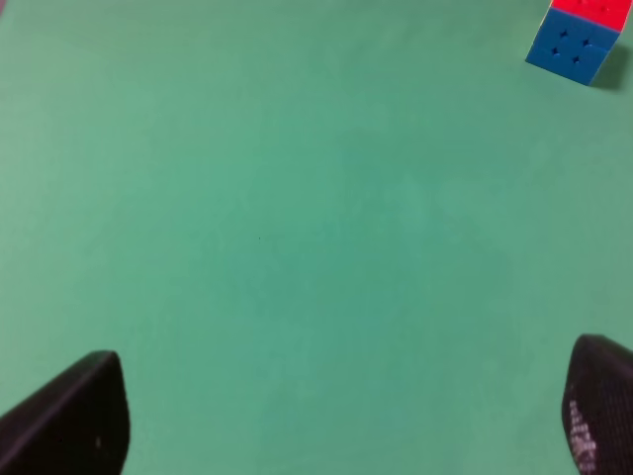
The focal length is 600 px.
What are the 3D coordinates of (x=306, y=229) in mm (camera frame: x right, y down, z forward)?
(-6, -3, 406)

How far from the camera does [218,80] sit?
46.8 cm

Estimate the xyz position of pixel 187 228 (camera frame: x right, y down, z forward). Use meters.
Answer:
(-0.085, -0.004, 0.401)

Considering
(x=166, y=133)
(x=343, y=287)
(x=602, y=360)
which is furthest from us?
(x=166, y=133)

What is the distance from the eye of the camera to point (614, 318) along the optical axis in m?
0.388

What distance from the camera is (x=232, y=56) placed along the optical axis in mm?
482

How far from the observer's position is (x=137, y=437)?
33.2 cm

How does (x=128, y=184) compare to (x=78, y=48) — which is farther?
(x=78, y=48)

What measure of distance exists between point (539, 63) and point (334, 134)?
0.186m

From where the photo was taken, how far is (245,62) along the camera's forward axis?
0.480m

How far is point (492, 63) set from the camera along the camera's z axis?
19.53 inches

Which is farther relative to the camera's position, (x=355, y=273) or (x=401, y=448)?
(x=355, y=273)

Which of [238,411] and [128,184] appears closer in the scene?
[238,411]

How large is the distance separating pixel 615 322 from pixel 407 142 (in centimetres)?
18.5

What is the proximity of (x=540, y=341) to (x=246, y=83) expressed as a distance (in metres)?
0.282

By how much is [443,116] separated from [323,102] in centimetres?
9.3

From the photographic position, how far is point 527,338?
0.377 metres

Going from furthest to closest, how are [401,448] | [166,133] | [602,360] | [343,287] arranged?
[166,133], [343,287], [401,448], [602,360]

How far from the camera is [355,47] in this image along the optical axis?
1.627 ft

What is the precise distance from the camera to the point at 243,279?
38.5 cm

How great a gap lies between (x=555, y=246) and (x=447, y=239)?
7.3 cm

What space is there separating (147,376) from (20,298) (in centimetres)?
9.5

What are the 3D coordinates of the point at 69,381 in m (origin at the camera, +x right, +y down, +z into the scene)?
(-0.037, 0.022, 0.092)
